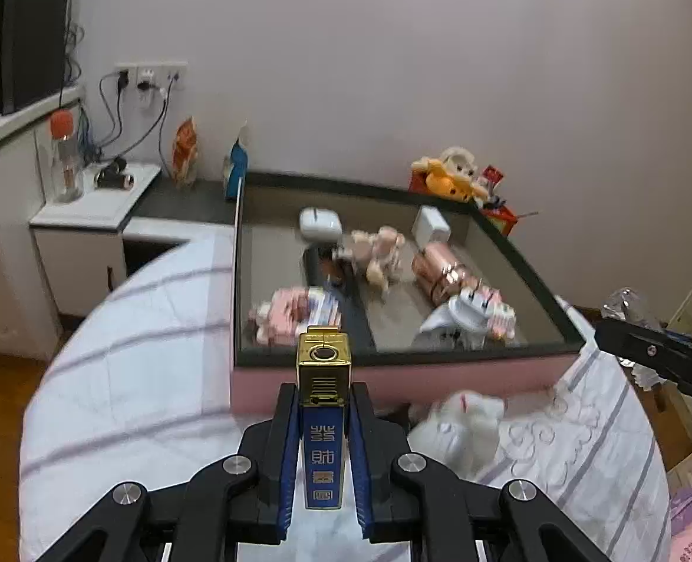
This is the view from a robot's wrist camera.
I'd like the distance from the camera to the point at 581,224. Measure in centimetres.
Approx. 144.2cm.

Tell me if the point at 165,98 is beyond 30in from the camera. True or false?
True.

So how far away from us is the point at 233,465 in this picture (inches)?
Approx. 2.8in.

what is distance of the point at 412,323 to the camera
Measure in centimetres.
Approx. 30.8cm.

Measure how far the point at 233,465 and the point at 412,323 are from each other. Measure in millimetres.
Approx. 251mm.

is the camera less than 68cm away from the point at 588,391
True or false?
True.

